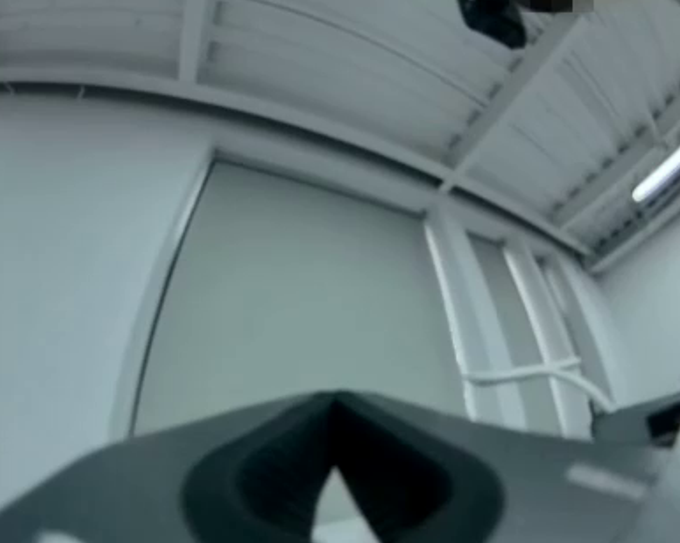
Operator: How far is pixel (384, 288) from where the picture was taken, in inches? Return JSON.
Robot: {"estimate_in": 55.8}
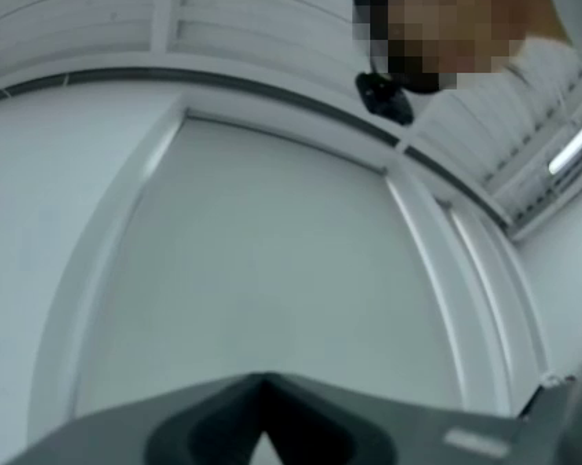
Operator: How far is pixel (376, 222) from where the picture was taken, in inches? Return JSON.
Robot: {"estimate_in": 45.4}
